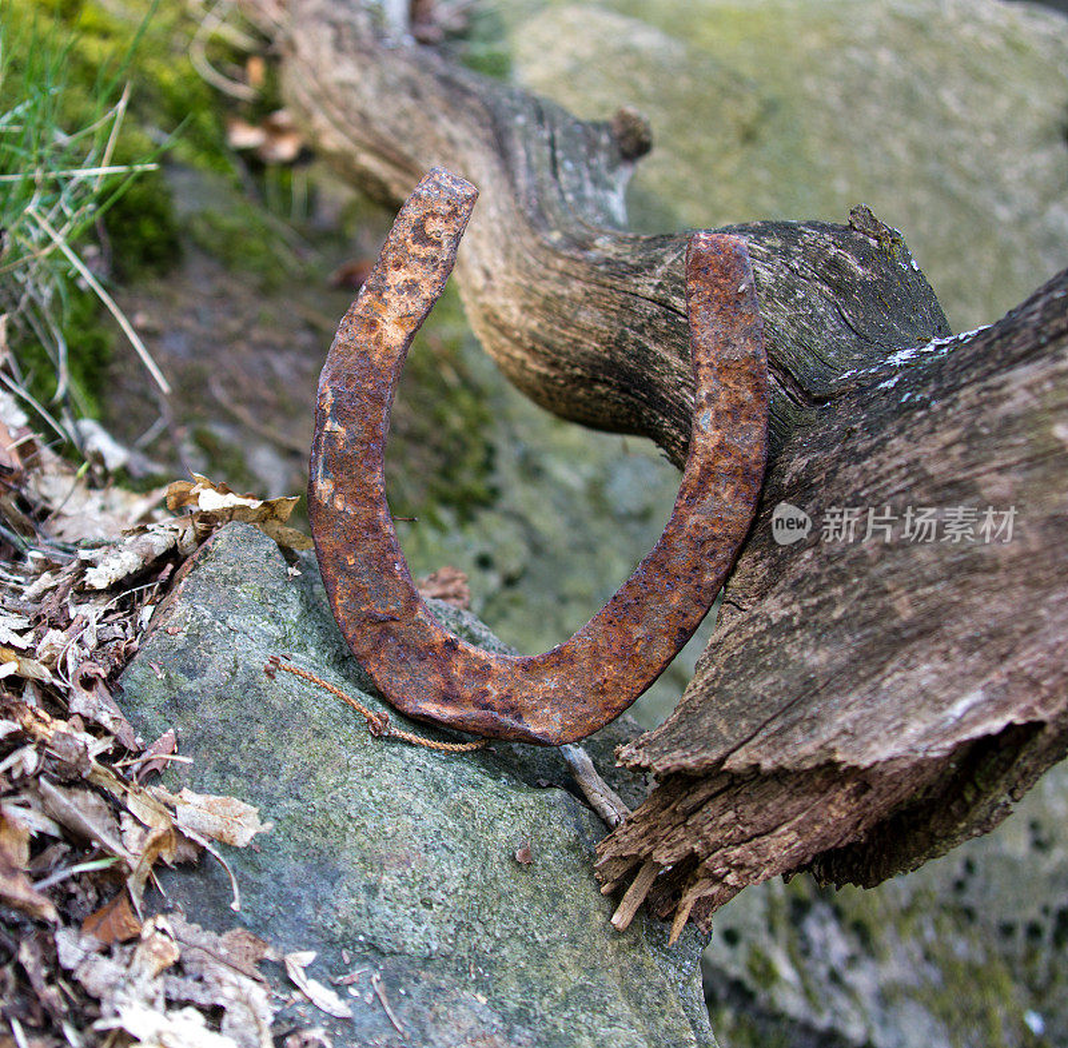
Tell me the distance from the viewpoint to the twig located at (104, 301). Depth: 0.515 m.
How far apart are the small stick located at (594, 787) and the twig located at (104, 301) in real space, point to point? Straight line: 0.260 m.
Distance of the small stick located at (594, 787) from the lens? 0.388 m or so.
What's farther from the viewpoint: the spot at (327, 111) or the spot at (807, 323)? My answer is the spot at (327, 111).
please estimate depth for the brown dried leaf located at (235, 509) Depth: 0.400 m.
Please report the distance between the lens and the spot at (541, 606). I'd say 0.580 m.
